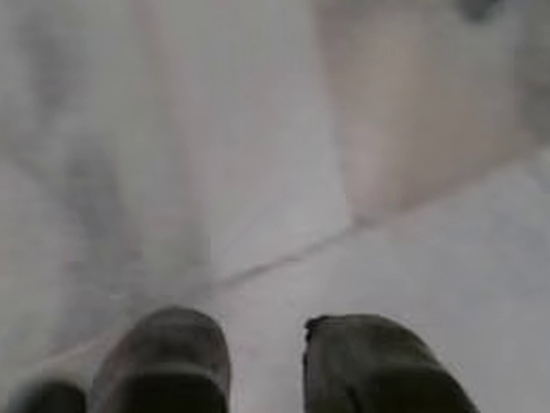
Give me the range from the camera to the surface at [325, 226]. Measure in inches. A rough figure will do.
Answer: ~26 in
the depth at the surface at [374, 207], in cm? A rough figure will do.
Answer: ~67 cm
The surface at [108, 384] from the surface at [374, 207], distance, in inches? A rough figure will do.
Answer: ~24 in
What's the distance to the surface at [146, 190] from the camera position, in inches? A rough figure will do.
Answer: ~25 in
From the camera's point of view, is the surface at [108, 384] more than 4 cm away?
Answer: Yes
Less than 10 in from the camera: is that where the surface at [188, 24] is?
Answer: No
